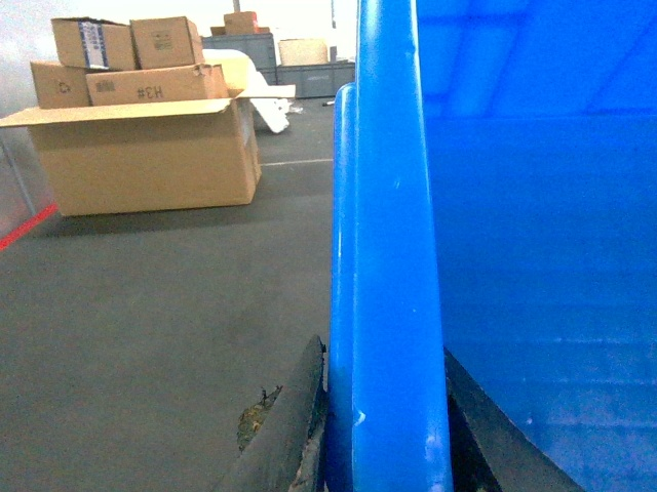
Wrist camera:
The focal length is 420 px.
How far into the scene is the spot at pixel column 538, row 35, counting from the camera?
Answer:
Approximately 8.2 inches.
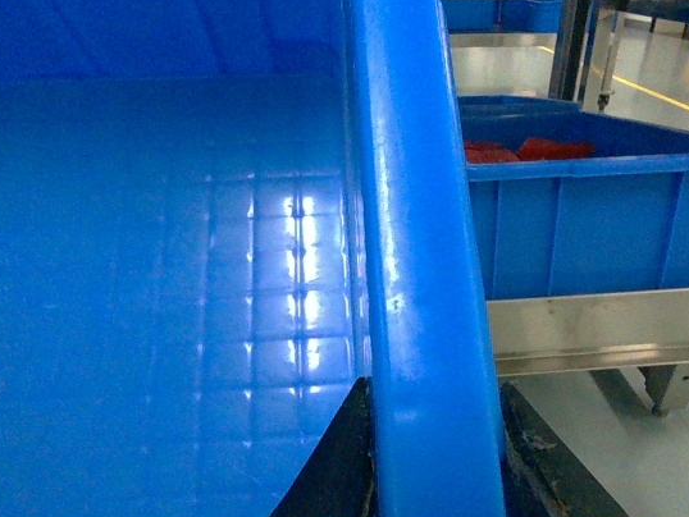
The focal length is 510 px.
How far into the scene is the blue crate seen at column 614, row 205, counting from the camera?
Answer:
Approximately 21.0 inches.
